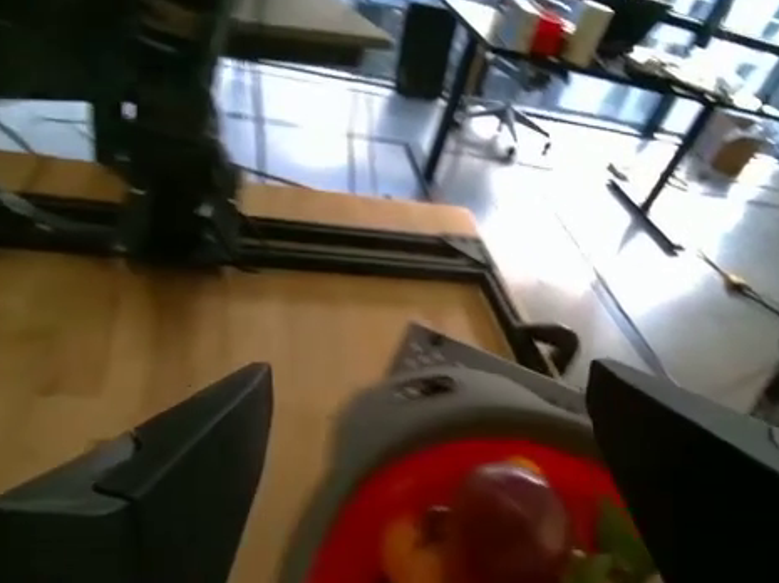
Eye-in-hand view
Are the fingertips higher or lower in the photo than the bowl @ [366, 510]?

Higher.

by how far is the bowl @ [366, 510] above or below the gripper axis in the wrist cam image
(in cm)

down 9.6

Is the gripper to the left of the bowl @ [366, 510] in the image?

No.

